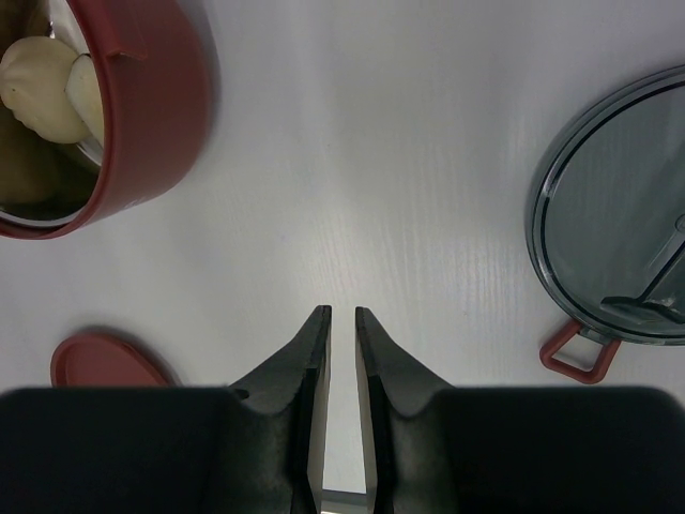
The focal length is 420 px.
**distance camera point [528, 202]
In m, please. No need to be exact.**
0.23

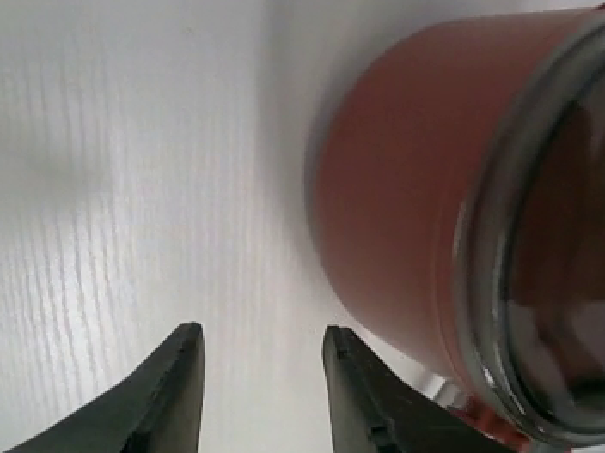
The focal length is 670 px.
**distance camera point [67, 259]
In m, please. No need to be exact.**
0.23

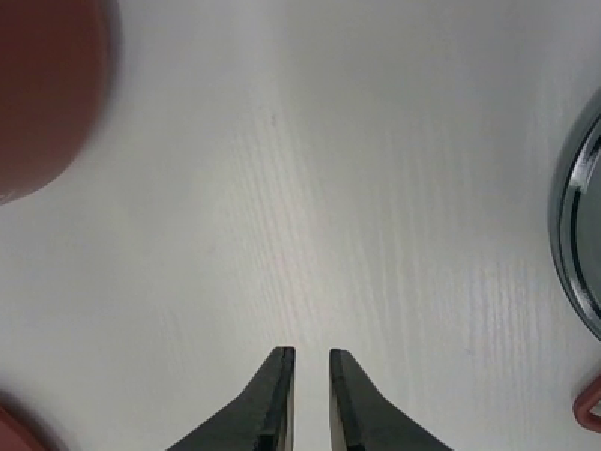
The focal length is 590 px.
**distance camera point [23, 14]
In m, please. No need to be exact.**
0.20

